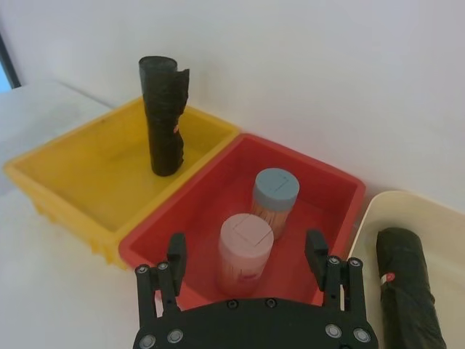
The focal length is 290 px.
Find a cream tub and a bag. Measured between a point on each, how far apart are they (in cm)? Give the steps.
Cream tub: at (442, 233), depth ≈ 33.5 cm
Bag: at (407, 291), depth ≈ 28.8 cm
Offset in the image plane ≈ 8.6 cm
Depth offset = 33.5 - 28.8 = 4.7 cm
Distance = sqrt(offset in the image plane^2 + depth offset^2) = sqrt(8.6^2 + 4.7^2) = 9.8 cm
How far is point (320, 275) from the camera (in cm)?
14.6
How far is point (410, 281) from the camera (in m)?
0.295
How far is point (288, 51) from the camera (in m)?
0.336
